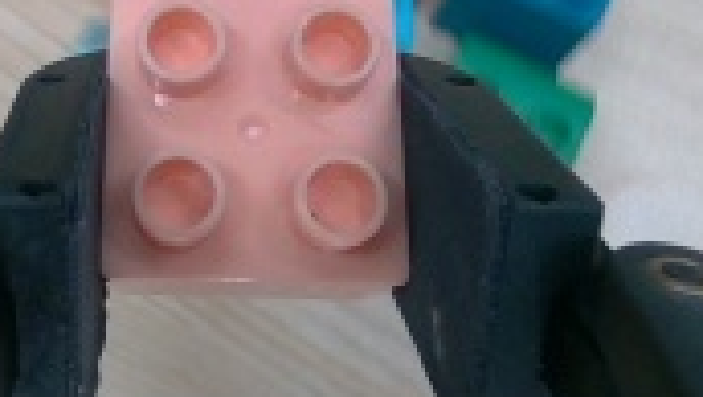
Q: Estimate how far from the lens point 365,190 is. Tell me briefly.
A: The camera is 105 mm from point 365,190.
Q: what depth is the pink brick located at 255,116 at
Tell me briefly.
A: Approximately 106 mm.
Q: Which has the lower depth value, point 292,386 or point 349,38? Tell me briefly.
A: Point 349,38 is closer to the camera.
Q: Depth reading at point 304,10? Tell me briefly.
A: About 107 mm.
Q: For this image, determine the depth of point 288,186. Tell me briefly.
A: Estimated at 105 mm.
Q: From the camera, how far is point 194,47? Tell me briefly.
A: Looks like 108 mm.
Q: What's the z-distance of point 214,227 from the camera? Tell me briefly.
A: Approximately 100 mm.
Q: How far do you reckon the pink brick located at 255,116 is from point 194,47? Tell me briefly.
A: About 12 mm, straight-line.
